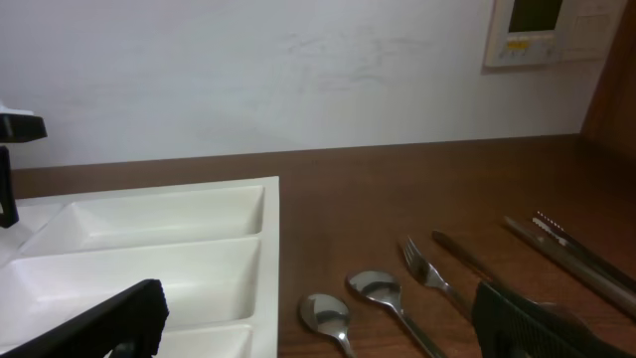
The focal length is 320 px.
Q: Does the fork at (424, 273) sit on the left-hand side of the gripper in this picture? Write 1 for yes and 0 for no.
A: 0
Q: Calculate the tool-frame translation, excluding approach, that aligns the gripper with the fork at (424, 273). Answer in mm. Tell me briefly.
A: You'd move 110 mm to the right and 154 mm down.
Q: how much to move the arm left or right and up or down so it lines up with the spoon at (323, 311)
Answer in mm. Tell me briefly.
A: Just 7 mm to the right and 162 mm down.
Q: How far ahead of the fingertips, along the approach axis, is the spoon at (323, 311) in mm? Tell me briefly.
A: The spoon at (323, 311): 145 mm.
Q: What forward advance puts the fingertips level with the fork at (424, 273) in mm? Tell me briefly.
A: The fork at (424, 273) is 186 mm ahead.
